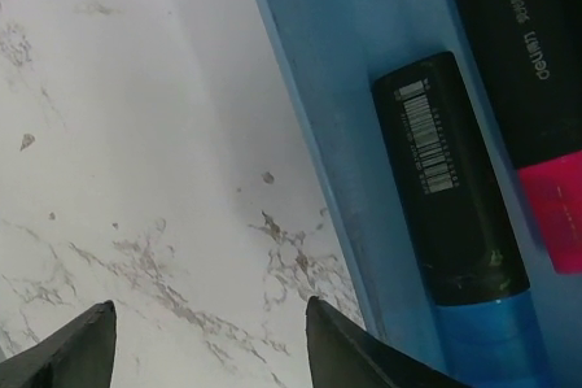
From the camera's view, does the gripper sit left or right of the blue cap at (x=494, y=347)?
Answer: left
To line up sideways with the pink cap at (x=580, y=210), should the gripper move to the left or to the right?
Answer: right
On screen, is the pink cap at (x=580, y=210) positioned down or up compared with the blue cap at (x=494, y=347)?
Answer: up
